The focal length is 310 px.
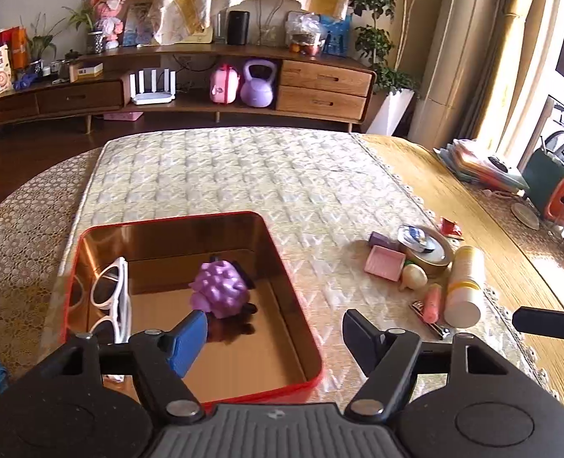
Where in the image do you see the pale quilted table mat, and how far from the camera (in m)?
(237,171), 0.486 m

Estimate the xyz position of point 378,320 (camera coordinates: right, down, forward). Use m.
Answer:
(0.101, 0.094, 0.308)

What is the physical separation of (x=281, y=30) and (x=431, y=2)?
0.957m

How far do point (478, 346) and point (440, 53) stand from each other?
1.981 meters

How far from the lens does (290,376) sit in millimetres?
247

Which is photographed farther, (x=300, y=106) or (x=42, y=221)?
(x=300, y=106)

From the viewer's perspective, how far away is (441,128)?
1693 mm

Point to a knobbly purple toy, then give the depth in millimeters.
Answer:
[218, 288], 250 millimeters

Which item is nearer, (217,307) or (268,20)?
(217,307)

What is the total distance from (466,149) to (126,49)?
1727mm

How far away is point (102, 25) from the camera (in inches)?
51.02

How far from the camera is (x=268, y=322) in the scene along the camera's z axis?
286 millimetres

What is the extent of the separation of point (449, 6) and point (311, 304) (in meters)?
1.936

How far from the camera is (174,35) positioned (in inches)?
57.67

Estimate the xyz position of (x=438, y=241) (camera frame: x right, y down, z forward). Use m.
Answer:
(0.213, 0.016, 0.392)

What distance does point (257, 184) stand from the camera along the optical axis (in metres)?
0.466

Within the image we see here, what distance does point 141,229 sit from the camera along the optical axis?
283mm

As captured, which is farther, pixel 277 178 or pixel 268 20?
pixel 268 20

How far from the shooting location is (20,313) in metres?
0.239
